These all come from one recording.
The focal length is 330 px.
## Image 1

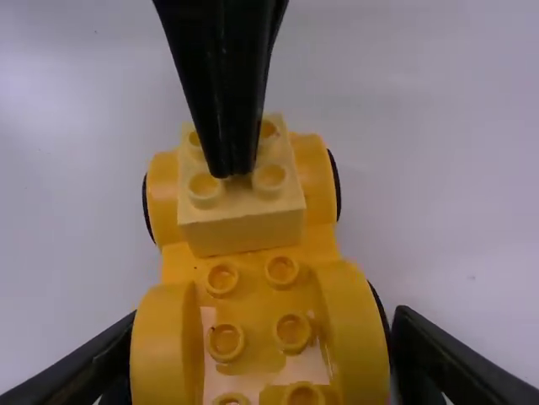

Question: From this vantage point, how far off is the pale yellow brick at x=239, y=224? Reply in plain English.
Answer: Looking through the camera, the pale yellow brick at x=239, y=224 is about 0.084 m away.

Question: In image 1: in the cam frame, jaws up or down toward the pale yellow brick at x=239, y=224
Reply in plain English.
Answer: Judging by the wrist camera, the tool tip reaches alignment with the pale yellow brick at x=239, y=224 by moving up.

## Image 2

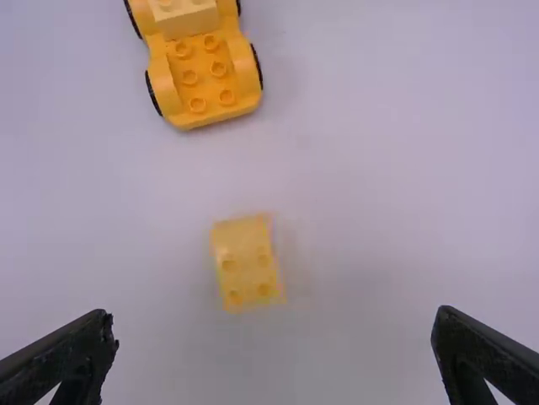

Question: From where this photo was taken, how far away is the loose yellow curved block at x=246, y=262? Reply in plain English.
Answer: The loose yellow curved block at x=246, y=262 sits 0.170 m from the camera.

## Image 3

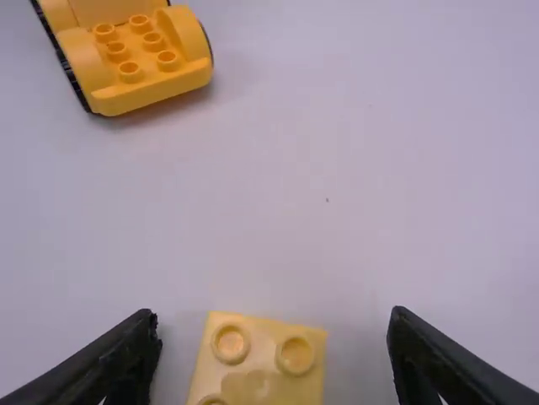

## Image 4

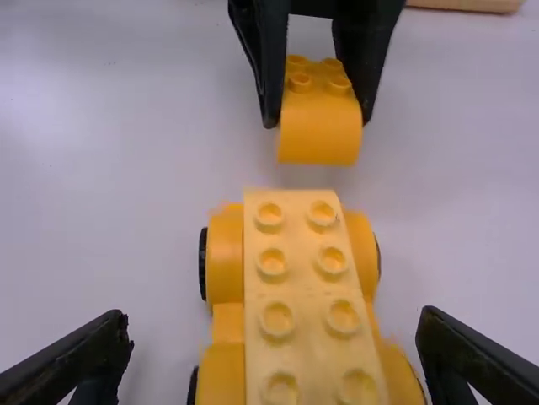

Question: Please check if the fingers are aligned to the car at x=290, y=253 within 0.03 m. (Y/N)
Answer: Y

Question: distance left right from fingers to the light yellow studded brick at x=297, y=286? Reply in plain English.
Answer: Compared with the fingertips, the light yellow studded brick at x=297, y=286 sits off to the side by 0.007 m right.

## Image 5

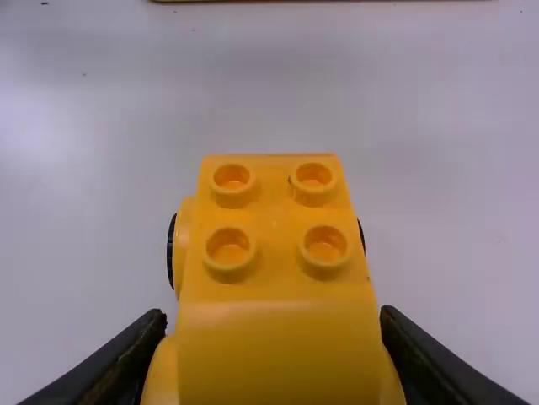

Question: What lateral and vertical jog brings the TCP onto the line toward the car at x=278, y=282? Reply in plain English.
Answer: Aligning the claw with the car at x=278, y=282 in the tool frame takes 0.001 m right and 0.033 m up.

